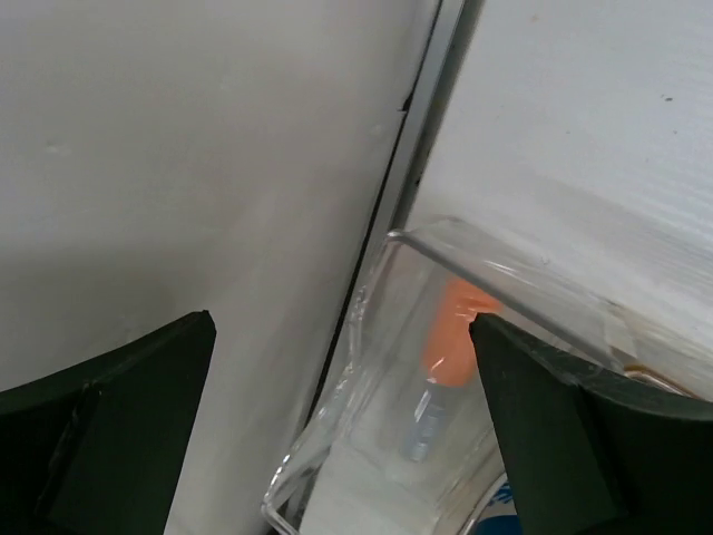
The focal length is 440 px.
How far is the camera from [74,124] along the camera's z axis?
9.3 centimetres

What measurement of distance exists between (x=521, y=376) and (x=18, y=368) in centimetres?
12.5

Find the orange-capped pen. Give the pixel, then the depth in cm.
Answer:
[451, 334], 20.9 cm

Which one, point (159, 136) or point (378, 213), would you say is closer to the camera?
point (159, 136)

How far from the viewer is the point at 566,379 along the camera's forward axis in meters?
0.087

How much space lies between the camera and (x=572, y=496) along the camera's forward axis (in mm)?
83

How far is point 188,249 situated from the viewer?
0.463ft

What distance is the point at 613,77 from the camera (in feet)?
0.512

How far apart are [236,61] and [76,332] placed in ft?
0.288

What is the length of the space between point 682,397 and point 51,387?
0.118 metres

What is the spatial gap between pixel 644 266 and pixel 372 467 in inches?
6.99

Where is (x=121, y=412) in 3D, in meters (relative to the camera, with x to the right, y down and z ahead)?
(-0.051, 0.030, 0.093)

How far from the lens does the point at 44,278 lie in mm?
103

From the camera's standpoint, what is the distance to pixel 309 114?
16.5 cm

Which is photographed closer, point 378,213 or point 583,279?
point 583,279

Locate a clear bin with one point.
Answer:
[384,390]

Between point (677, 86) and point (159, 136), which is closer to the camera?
point (159, 136)

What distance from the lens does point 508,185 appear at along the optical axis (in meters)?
0.181

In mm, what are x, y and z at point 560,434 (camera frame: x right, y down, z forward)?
(41, 32, 87)
